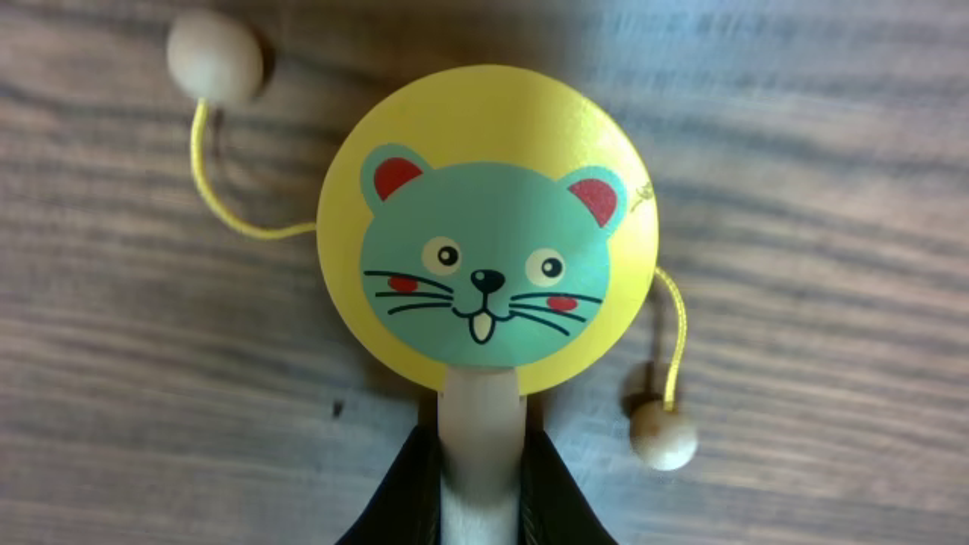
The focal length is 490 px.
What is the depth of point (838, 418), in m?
0.092
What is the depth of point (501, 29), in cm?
7.0
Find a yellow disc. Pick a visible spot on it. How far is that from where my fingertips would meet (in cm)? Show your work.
Where the fingertips would meet: at (482, 447), depth ≈ 9.5 cm
Yellow disc: at (489, 232), depth ≈ 6.6 cm
Forward = object depth - fingertip depth = 6.6 - 9.5 = -2.9 cm
Right of the fingertips ≈ 0.1 cm
Down from the fingertips ≈ -3.9 cm
Distance = √(forward² + right² + down²) = √((-2.9)² + 0.1² + (-3.9)²) = 4.9 cm
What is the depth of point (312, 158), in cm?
7.7
